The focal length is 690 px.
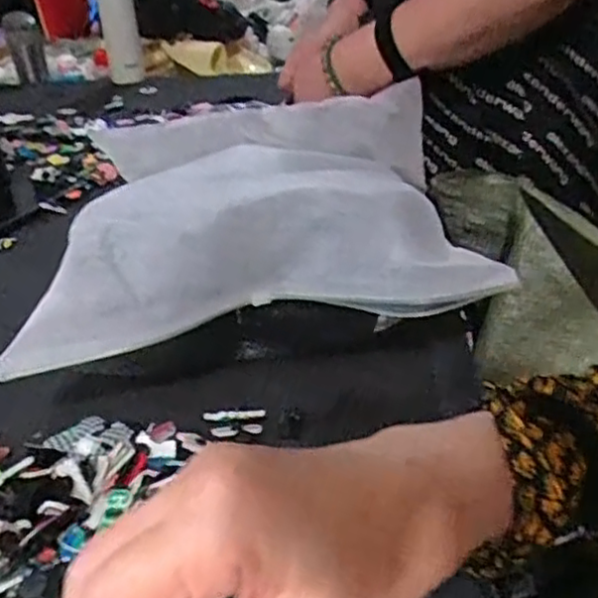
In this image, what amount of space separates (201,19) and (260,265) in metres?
1.574

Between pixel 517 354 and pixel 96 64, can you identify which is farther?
pixel 96 64

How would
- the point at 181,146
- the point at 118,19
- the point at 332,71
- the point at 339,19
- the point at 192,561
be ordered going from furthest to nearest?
1. the point at 118,19
2. the point at 339,19
3. the point at 332,71
4. the point at 181,146
5. the point at 192,561

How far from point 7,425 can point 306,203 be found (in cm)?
25.5

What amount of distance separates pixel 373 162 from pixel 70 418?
13.79 inches

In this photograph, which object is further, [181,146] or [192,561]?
[181,146]

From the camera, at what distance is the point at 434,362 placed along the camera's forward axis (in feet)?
1.670

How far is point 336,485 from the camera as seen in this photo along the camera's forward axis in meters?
0.195

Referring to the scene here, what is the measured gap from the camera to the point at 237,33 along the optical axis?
6.379 ft

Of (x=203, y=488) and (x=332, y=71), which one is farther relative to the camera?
(x=332, y=71)

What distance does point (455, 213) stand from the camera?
75.2 cm

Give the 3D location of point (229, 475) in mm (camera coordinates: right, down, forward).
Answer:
(-18, 46, 184)

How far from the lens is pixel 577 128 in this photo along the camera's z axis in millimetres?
743

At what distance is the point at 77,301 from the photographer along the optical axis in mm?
406

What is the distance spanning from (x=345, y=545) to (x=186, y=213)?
0.284 metres

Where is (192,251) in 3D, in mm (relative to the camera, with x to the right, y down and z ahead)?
(-64, -29, 421)

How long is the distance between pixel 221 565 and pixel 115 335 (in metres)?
0.257

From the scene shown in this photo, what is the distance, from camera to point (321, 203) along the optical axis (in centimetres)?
42.0

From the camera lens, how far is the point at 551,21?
614mm

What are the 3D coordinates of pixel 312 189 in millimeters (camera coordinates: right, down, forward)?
(9, -66, 421)

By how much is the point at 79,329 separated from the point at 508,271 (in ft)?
0.868

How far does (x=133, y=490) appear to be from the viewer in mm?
380

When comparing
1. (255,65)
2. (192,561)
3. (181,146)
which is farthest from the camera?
(255,65)
